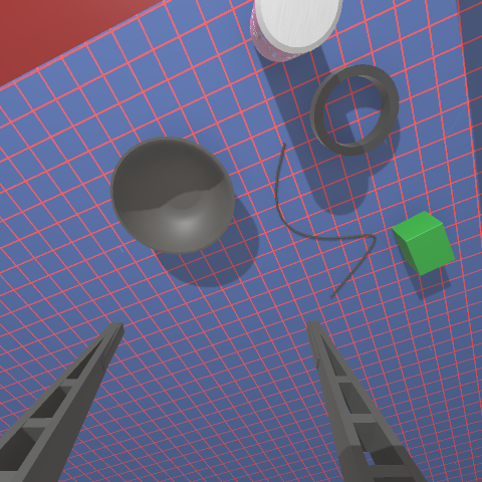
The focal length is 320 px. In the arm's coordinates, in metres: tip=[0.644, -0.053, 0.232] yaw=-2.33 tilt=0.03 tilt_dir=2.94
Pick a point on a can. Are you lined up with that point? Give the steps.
Can: pixel (292, 26)
Going straight down, the gripper lands at: (231, 149)
Offset right in the image ≈ 0.051 m
Offset up in the image ≈ 0.113 m
Image right, in the arm's axes = (cos(yaw), sin(yaw)) = (cos(-2.33), sin(-2.33)) = (-0.688, -0.725)
Image up, in the arm's axes = (-sin(yaw), cos(yaw)) = (0.725, -0.688)
Move = offset right · image right + offset up · image up = 0.051 · (-0.688, -0.725) + 0.113 · (0.725, -0.688) = (0.047, -0.115) m
New position = tip + move = (0.644, -0.053) + (0.047, -0.115) = (0.691, -0.168) m
Length of the move = √(0.047² + (-0.115)²) = 0.124 m
Lined up (within 0.02 m)? 0.124 ≥ 0.02, so no
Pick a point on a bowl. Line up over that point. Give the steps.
Bowl: pixel (172, 195)
Going straight down, the gripper lands at: (231, 149)
Offset right in the image ≈ -0.079 m
Offset up in the image ≈ -0.057 m
Image right, in the arm's axes = (cos(yaw), sin(yaw)) = (cos(-2.33), sin(-2.33)) = (-0.688, -0.725)
Image up, in the arm's axes = (-sin(yaw), cos(yaw)) = (0.725, -0.688)
Move = offset right · image right + offset up · image up = -0.079 · (-0.688, -0.725) + (-0.057) · (0.725, -0.688) = (0.013, 0.096) m
New position = tip + move = (0.644, -0.053) + (0.013, 0.096) = (0.657, 0.043) m
Length of the move = √(0.013² + 0.096²) = 0.097 m
Already lined up (within 0.02 m)? 0.097 ≥ 0.02, so no
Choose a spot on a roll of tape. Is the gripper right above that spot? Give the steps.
Roll of tape: pixel (385, 115)
Going straight down, the gripper lands at: (231, 149)
Offset right in the image ≈ 0.181 m
Offset up in the image ≈ 0.041 m
Image right, in the arm's axes = (cos(yaw), sin(yaw)) = (cos(-2.33), sin(-2.33)) = (-0.688, -0.725)
Image up, in the arm's axes = (-sin(yaw), cos(yaw)) = (0.725, -0.688)
Move = offset right · image right + offset up · image up = 0.181 · (-0.688, -0.725) + 0.041 · (0.725, -0.688) = (-0.095, -0.159) m
New position = tip + move = (0.644, -0.053) + (-0.095, -0.159) = (0.549, -0.212) m
Length of the move = √((-0.095)² + (-0.159)²) = 0.185 m
Lined up (within 0.02 m)? 0.185 ≥ 0.02, so no
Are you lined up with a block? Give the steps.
Block: pixel (424, 242)
Going straight down, the gripper lands at: (231, 149)
Offset right in the image ≈ 0.249 m
Offset up in the image ≈ -0.111 m
Image right, in the arm's axes = (cos(yaw), sin(yaw)) = (cos(-2.33), sin(-2.33)) = (-0.688, -0.725)
Image up, in the arm's axes = (-sin(yaw), cos(yaw)) = (0.725, -0.688)
Move = offset right · image right + offset up · image up = 0.249 · (-0.688, -0.725) + (-0.111) · (0.725, -0.688) = (-0.252, -0.104) m
New position = tip + move = (0.644, -0.053) + (-0.252, -0.104) = (0.392, -0.157) m
Length of the move = √((-0.252)² + (-0.104)²) = 0.273 m
Lined up (within 0.02 m)? 0.273 ≥ 0.02, so no
